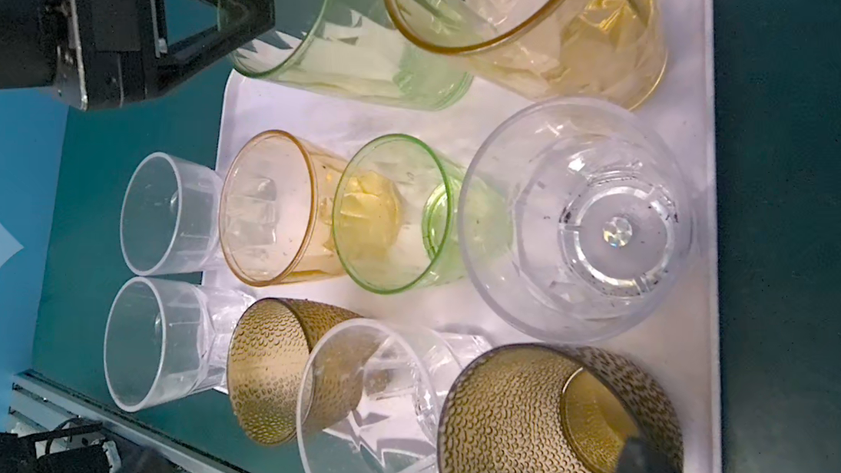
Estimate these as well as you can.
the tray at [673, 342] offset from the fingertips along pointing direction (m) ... 0.116
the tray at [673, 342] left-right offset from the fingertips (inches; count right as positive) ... 5.4
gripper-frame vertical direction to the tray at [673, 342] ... down
